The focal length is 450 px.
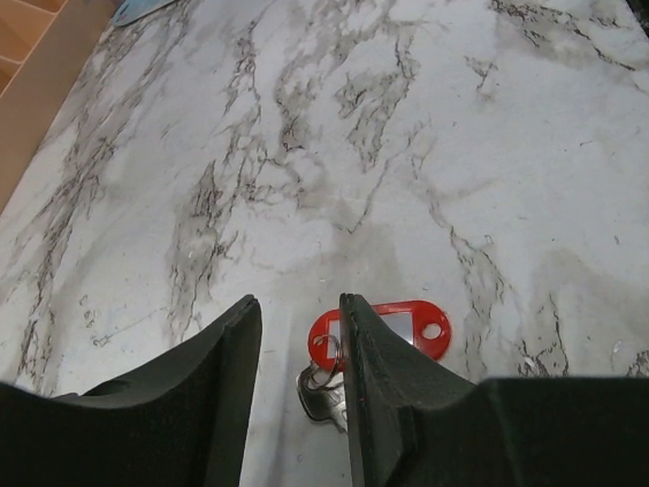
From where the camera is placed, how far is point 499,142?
0.574 ft

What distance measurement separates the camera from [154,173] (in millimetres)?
274

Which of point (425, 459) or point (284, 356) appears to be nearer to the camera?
point (425, 459)

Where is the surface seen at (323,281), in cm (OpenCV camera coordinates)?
(0.0, 1.5, 17.5)

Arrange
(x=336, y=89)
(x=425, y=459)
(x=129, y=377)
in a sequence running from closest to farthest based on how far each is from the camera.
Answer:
(x=425, y=459)
(x=129, y=377)
(x=336, y=89)

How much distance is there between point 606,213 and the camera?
0.142 meters

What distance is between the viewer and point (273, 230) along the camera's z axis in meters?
0.203

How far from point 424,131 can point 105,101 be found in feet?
0.964

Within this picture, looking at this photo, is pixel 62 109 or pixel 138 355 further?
pixel 62 109

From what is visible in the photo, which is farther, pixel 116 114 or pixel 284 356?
pixel 116 114

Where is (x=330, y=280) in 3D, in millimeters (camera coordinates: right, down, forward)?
(2, 14, 174)

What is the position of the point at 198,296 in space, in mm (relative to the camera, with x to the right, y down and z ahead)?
(-56, 24, 200)

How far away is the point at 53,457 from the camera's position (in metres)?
0.039

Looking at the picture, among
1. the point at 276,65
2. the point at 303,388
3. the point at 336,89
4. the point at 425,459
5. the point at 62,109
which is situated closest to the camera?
the point at 425,459

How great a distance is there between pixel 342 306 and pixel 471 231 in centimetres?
5.3

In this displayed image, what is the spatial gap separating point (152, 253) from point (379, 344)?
0.168m

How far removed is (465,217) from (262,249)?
8.6 cm

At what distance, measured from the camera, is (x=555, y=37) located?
0.193 m

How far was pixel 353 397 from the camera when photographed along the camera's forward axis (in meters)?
0.104

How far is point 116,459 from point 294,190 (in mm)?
169

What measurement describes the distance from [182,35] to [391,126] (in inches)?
10.16

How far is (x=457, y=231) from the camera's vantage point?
0.530ft

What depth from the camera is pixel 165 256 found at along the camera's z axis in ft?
0.740
